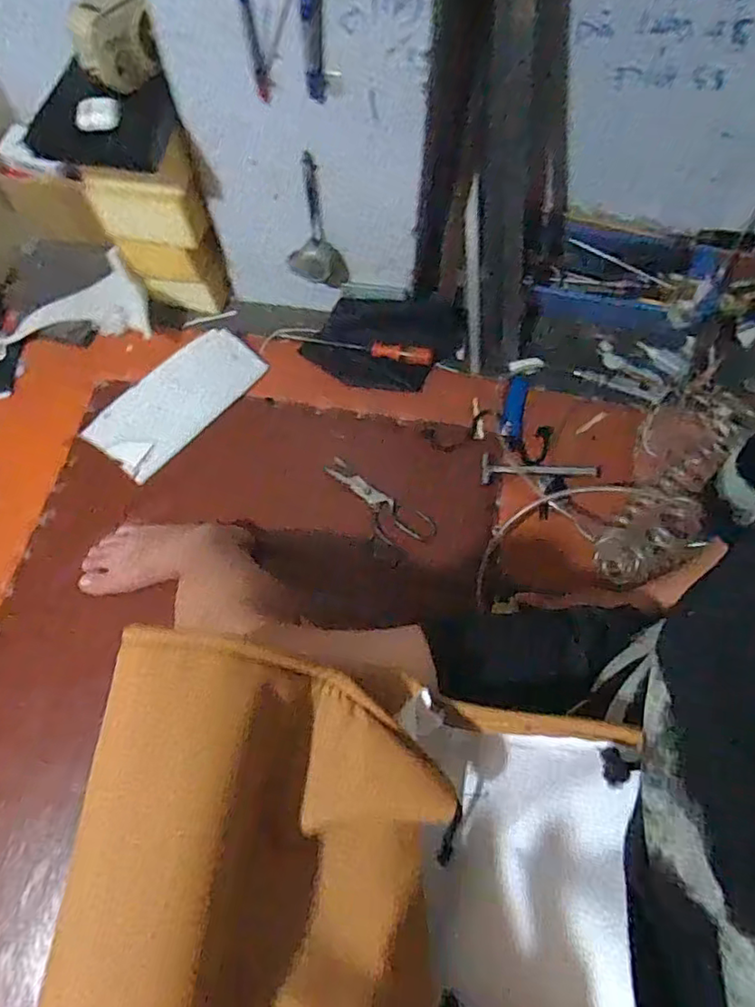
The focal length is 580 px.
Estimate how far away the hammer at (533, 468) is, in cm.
90.9
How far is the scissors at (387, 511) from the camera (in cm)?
87.8
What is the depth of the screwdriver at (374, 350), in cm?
98.7
